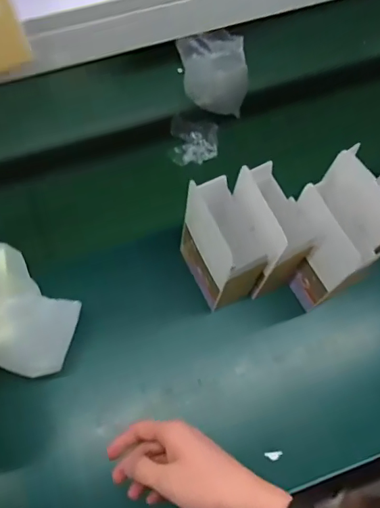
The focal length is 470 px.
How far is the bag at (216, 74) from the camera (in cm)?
91.5
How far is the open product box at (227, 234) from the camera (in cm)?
68.3
